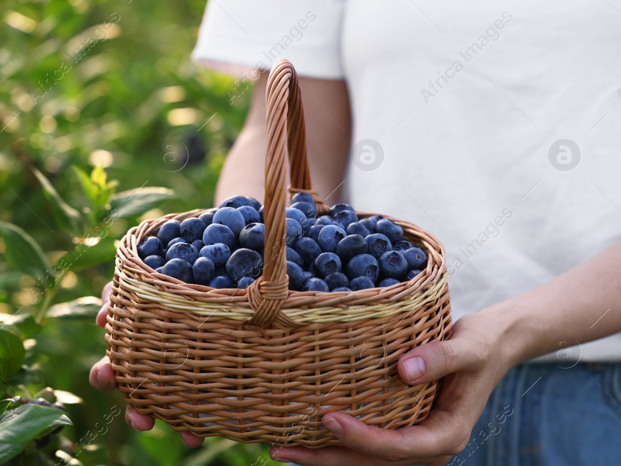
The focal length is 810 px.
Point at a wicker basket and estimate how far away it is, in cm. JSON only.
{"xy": [272, 328], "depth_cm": 49.4}
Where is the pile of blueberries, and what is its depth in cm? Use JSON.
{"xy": [306, 248], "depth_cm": 53.9}
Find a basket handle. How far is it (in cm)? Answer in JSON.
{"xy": [276, 193], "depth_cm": 48.5}
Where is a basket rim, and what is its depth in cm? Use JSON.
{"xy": [292, 298], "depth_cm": 48.5}
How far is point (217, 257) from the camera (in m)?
0.528
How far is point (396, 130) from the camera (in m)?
0.692
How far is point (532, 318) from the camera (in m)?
0.564
